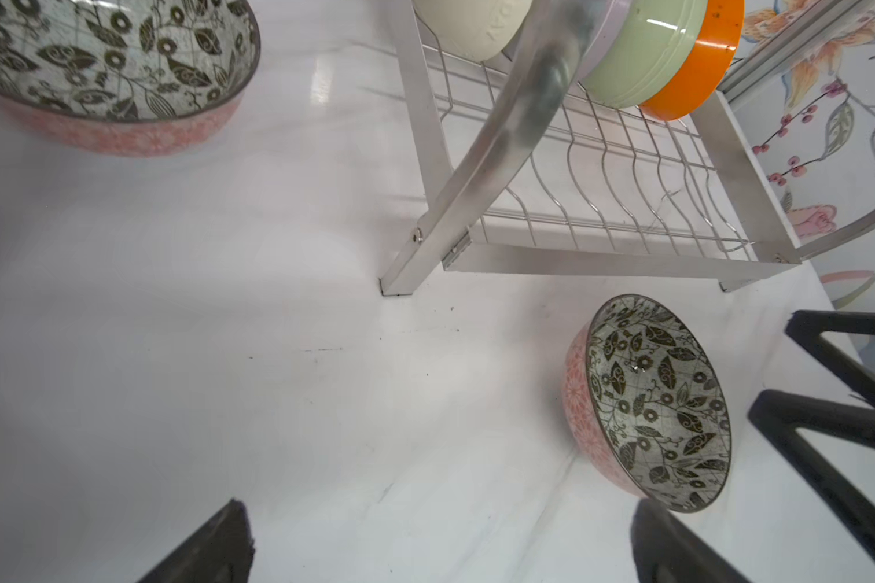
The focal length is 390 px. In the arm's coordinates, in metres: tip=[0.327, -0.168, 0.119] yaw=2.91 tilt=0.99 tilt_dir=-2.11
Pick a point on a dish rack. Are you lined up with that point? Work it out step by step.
Dish rack: pixel (573, 187)
Going straight down, the gripper lands at: (340, 516)
Error right in the image ≈ 0.186 m
Error up in the image ≈ 0.249 m
Image right, in the arm's axes = (cos(yaw), sin(yaw)) = (cos(2.91), sin(2.91)) = (-0.973, 0.230)
Image up, in the arm's axes = (-sin(yaw), cos(yaw)) = (-0.230, -0.973)
Move = error right × image right + error up × image up = 0.186 × (-0.973, 0.230) + 0.249 × (-0.230, -0.973) = (-0.238, -0.199) m
New position = tip + move = (0.327, -0.168) + (-0.238, -0.199) = (0.089, -0.367) m
Length of the move = √((-0.238)² + (-0.199)²) = 0.310 m
Lined up (within 0.02 m)? 0.310 ≥ 0.02, so no
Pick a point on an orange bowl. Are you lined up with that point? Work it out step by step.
Orange bowl: pixel (693, 84)
Going straight down, the gripper lands at: (340, 516)
Error right in the image ≈ 0.252 m
Error up in the image ≈ 0.310 m
Image right, in the arm's axes = (cos(yaw), sin(yaw)) = (cos(2.91), sin(2.91)) = (-0.973, 0.230)
Image up, in the arm's axes = (-sin(yaw), cos(yaw)) = (-0.230, -0.973)
Move = error right × image right + error up × image up = 0.252 × (-0.973, 0.230) + 0.310 × (-0.230, -0.973) = (-0.316, -0.244) m
New position = tip + move = (0.327, -0.168) + (-0.316, -0.244) = (0.011, -0.412) m
Length of the move = √((-0.316)² + (-0.244)²) = 0.399 m
Lined up (within 0.02 m)? 0.399 ≥ 0.02, so no
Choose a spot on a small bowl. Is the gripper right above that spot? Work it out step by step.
Small bowl: pixel (473, 2)
Going straight down, the gripper lands at: (340, 516)
Error right in the image ≈ 0.032 m
Error up in the image ≈ 0.258 m
Image right, in the arm's axes = (cos(yaw), sin(yaw)) = (cos(2.91), sin(2.91)) = (-0.973, 0.230)
Image up, in the arm's axes = (-sin(yaw), cos(yaw)) = (-0.230, -0.973)
Move = error right × image right + error up × image up = 0.032 × (-0.973, 0.230) + 0.258 × (-0.230, -0.973) = (-0.090, -0.244) m
New position = tip + move = (0.327, -0.168) + (-0.090, -0.244) = (0.237, -0.412) m
Length of the move = √((-0.090)² + (-0.244)²) = 0.260 m
Lined up (within 0.02 m)? 0.260 ≥ 0.02, so no
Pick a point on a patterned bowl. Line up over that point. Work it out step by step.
Patterned bowl: pixel (114, 52)
Going straight down, the gripper lands at: (340, 516)
Error right in the image ≈ -0.142 m
Error up in the image ≈ 0.201 m
Image right, in the arm's axes = (cos(yaw), sin(yaw)) = (cos(2.91), sin(2.91)) = (-0.973, 0.230)
Image up, in the arm's axes = (-sin(yaw), cos(yaw)) = (-0.230, -0.973)
Move = error right × image right + error up × image up = -0.142 × (-0.973, 0.230) + 0.201 × (-0.230, -0.973) = (0.092, -0.228) m
New position = tip + move = (0.327, -0.168) + (0.092, -0.228) = (0.419, -0.396) m
Length of the move = √(0.092² + (-0.228)²) = 0.246 m
Lined up already (within 0.02 m)? 0.246 ≥ 0.02, so no
